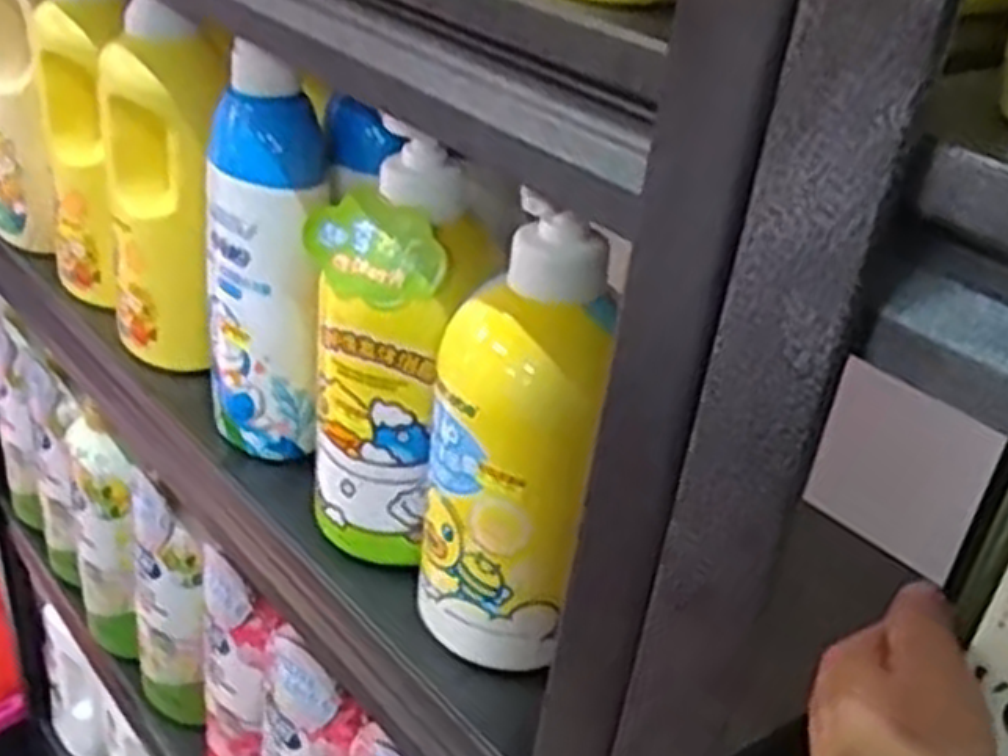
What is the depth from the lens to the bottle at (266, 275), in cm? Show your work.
Edges: (266, 51), (266, 462)
Physical size across the line of sight ~ 22.7 cm
Apparent size = 462 - 51 = 411 px
Focal length ~ 1150 px
Depth = focal length * physical size / apparent size = 1150 * 22.7 / 411 = 63.5 cm
